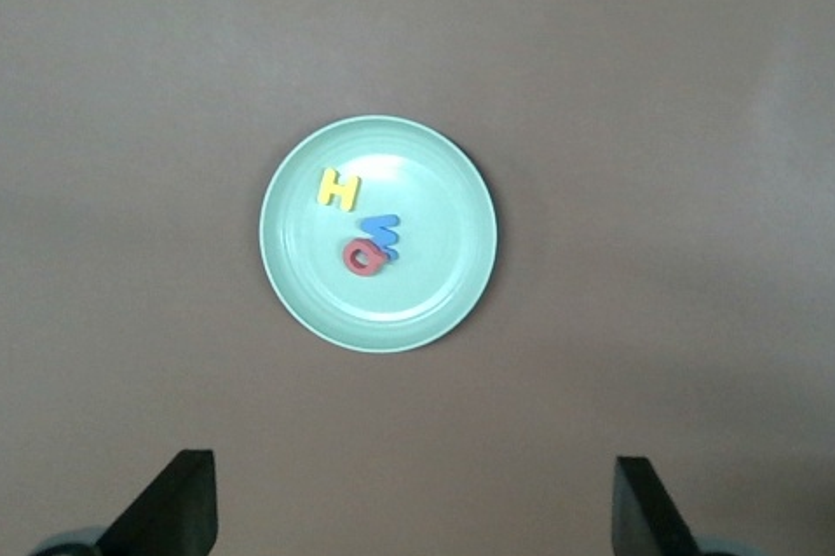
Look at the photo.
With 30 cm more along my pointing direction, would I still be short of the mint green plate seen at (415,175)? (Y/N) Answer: Y
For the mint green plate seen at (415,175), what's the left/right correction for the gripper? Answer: 2.7 cm to the left
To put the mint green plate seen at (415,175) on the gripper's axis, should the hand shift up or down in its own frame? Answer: up
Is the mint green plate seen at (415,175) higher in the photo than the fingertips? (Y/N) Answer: Y
